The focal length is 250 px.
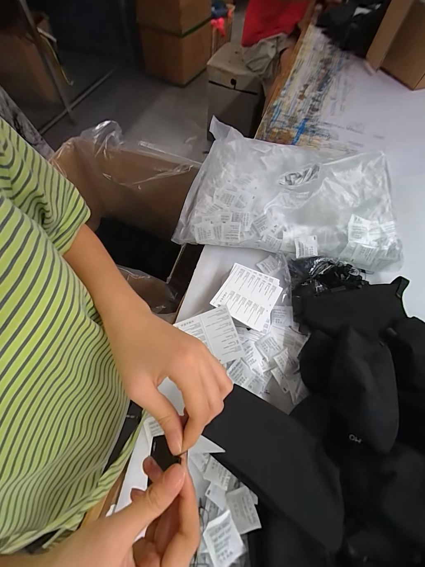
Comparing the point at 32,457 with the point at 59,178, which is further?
the point at 59,178

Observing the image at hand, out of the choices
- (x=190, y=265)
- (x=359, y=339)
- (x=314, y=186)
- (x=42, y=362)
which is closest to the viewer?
(x=42, y=362)

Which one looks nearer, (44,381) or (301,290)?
(44,381)

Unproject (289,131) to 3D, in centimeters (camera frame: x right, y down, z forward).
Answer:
(25.3, -50.4, 81.1)

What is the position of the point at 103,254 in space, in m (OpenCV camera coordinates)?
(-0.142, -0.038, 0.321)

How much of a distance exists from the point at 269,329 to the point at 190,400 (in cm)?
29.3

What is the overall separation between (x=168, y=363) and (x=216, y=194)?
16.88 inches

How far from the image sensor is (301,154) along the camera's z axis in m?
0.612

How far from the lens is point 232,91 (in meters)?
1.784

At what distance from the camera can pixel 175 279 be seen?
69.3 cm

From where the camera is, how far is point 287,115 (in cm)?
86.6

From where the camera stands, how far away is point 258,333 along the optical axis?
451 millimetres

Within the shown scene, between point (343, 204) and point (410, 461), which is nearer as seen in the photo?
point (410, 461)

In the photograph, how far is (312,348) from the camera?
40.9 cm

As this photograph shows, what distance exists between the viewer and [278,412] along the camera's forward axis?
32.2 cm

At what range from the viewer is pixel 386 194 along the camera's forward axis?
21.38 inches

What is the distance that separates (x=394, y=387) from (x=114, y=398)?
367 millimetres

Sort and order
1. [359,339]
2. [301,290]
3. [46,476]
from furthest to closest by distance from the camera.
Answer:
[301,290] → [359,339] → [46,476]

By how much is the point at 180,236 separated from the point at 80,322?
375mm

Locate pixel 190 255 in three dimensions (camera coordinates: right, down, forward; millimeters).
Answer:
(-63, -81, 714)

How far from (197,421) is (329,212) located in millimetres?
487

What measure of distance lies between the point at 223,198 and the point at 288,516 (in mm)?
504

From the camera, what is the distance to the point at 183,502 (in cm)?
18.3
